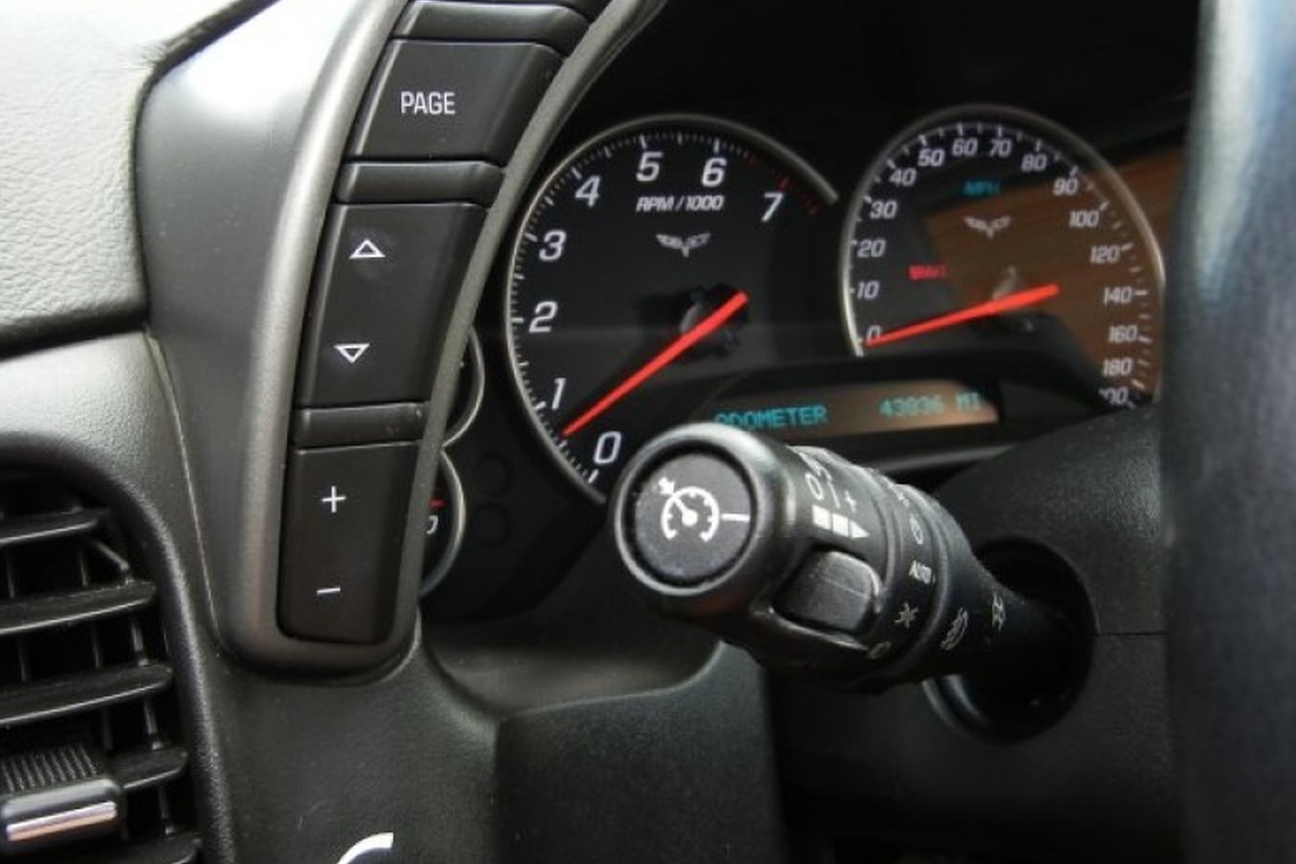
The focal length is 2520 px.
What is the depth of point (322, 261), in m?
0.420
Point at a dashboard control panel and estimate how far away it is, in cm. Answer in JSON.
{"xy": [422, 251], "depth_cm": 42.6}
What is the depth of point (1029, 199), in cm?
60.1
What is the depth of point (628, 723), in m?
0.471
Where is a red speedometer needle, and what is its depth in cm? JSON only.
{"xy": [966, 315], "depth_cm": 59.1}
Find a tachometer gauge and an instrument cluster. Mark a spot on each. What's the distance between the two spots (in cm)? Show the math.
Tachometer gauge: at (659, 281), depth ≈ 55.1 cm
Instrument cluster: at (794, 312), depth ≈ 57.3 cm
Offset across the image ≈ 3.3 cm
Depth offset = 57.3 - 55.1 = 2.2 cm
Distance = √(offset across the image² + depth offset²) = √(3.3² + 2.2²) = 4.0 cm
